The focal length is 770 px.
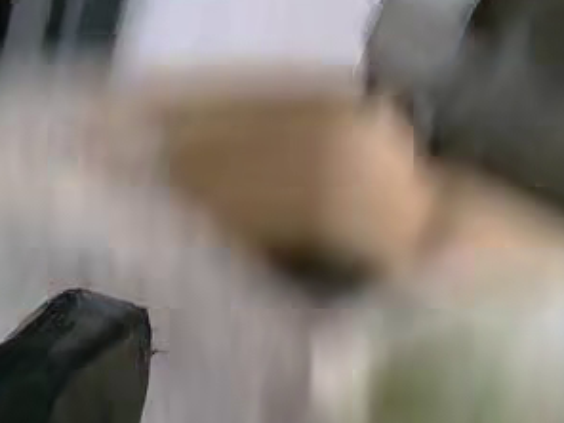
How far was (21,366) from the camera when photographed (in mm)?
73

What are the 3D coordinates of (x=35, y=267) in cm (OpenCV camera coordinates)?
(-5.3, 1.2, 17.3)

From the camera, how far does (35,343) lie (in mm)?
78

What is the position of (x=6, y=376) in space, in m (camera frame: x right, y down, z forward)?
(-0.025, 0.015, 0.072)

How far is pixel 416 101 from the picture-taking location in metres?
0.426

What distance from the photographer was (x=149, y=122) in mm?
320

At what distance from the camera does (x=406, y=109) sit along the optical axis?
16.89 inches

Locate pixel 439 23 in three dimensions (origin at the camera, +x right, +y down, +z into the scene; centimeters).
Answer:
(8.6, -10.2, 42.5)

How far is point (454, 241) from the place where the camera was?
1.364 ft

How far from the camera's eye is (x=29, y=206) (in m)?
0.201

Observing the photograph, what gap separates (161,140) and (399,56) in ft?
0.552

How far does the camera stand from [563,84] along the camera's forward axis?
39.5 centimetres

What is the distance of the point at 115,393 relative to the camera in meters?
0.088
